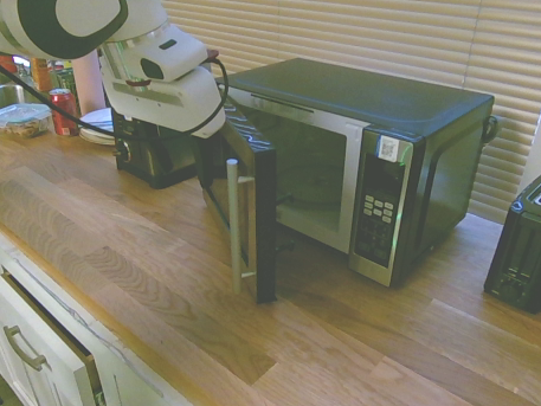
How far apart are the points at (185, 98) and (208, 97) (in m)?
0.029
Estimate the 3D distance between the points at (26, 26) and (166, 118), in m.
0.198
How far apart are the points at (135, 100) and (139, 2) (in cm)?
13.9
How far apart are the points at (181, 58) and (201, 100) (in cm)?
4.9
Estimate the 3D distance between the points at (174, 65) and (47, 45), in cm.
12.6
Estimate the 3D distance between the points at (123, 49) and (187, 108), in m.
0.093
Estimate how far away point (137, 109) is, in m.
0.622
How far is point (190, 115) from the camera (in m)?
0.553
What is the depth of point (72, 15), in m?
0.432
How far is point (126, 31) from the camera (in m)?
0.508
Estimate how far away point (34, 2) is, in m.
0.413
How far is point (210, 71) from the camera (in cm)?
54.1
